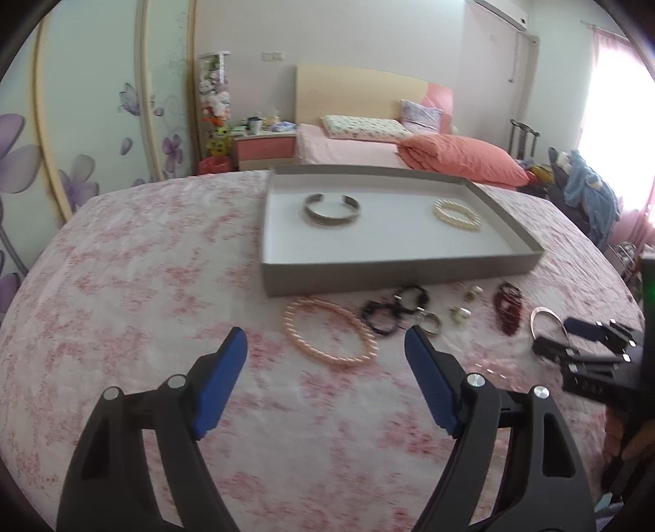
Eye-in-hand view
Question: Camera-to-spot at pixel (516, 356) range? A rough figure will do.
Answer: In this image, the depth of the spot at pixel (516, 356) is roughly 16 centimetres.

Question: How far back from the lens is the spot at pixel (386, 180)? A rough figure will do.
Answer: The estimated depth of the spot at pixel (386, 180) from the camera is 36 centimetres.

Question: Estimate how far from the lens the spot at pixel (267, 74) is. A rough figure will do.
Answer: The spot at pixel (267, 74) sits 158 centimetres from the camera.

